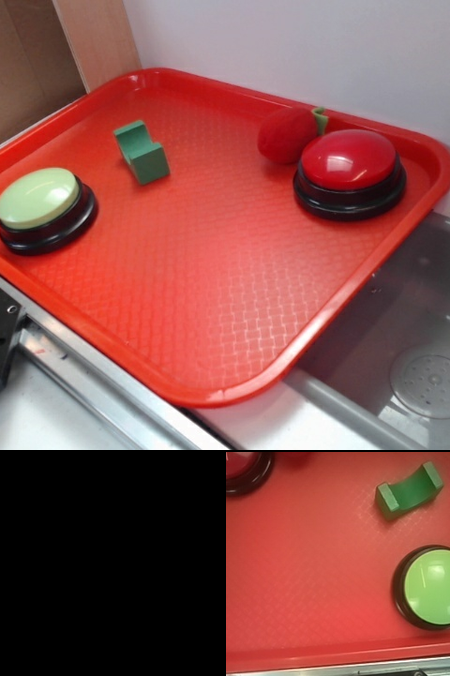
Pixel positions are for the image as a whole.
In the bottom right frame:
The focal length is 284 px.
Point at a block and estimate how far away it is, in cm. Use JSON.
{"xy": [407, 490], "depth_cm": 29.3}
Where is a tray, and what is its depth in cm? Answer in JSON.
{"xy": [321, 632], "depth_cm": 29.3}
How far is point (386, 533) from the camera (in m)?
0.304
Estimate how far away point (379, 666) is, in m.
0.285
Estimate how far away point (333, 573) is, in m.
0.299
